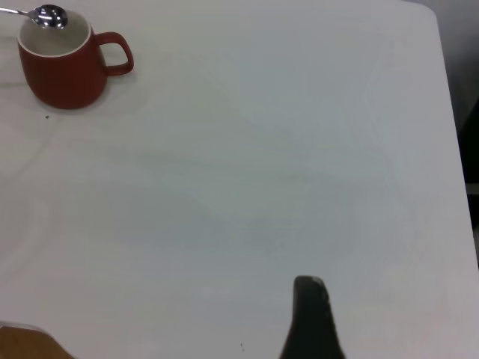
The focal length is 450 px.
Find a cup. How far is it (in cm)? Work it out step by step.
Pixel: (63, 63)
Edges: (23, 69), (128, 48)
Size in pixels = √((128 - 23)² + (69 - 48)²) = 107 px
Physical size ≈ 12.5 cm
Distance = focal length · physical size / size in pixels = 450 · 12.5 / 107 = 52.6 cm
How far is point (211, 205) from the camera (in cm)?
51.7
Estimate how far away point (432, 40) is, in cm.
68.1
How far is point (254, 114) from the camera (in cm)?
58.7
